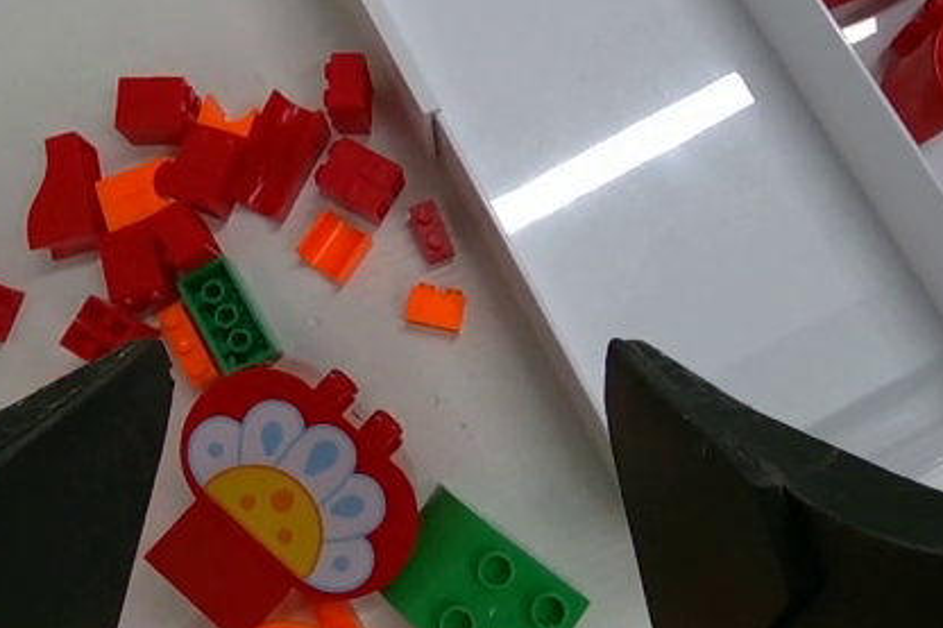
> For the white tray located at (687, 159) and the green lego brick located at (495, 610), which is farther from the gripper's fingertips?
the white tray
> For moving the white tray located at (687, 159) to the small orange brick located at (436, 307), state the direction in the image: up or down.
down
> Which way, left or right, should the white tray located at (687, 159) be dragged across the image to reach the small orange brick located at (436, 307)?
left
